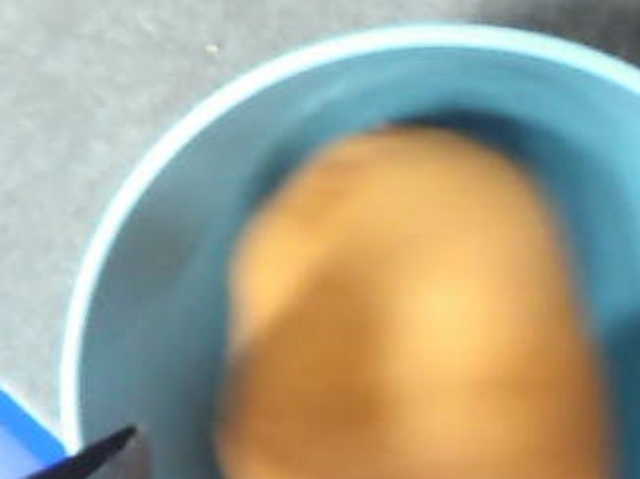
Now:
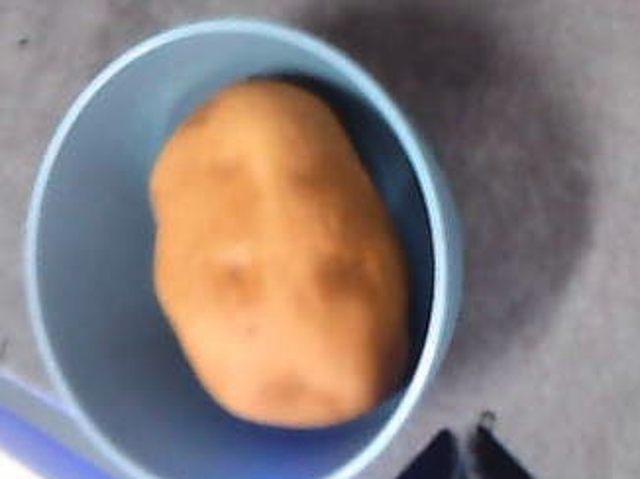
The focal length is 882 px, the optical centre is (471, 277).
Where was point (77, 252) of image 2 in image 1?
[143, 274]
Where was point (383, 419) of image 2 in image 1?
out of view
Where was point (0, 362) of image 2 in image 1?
out of view
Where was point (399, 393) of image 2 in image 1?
out of view
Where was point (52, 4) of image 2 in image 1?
out of view
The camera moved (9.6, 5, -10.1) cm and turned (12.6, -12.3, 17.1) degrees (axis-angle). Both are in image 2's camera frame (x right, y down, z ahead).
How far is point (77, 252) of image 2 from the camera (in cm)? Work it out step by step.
Same point in image 1: (143, 274)
Lens distortion: small
With the camera's turn undone = (143, 274) rotated by (-12.6, 12.3, -17.1) degrees = (378, 532)
Disparity in x = 378 - 77 = 301 px
Pixels from centre = 378 - 471 = -93 px
Depth = (focal length * move right - pixels from centre * move ahead) / disparity = (882 * 9.6 - (-93) * (-10.1)) / 301 = (8467.2 - 939.3) / 301 = 7527.9 / 301 = 25.0 cm
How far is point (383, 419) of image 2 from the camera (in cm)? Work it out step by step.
Same point in image 1: out of view, so can't triangulate
Depth: about 24.4 cm
